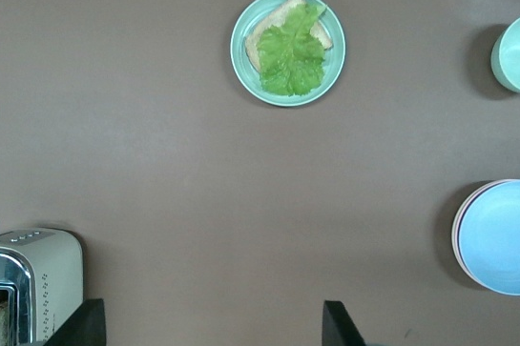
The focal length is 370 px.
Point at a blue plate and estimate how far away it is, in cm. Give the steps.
Pixel: (502, 236)
Edge pixels: (495, 181), (495, 292)
Size in pixels = 292 − 181 = 111 px
Physical size ≈ 19.5 cm
Distance = focal length × physical size ÷ size in pixels = 370 × 19.5 ÷ 111 = 65.0 cm
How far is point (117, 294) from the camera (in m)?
0.678
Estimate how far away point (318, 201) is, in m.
0.667
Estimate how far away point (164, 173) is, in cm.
66.8
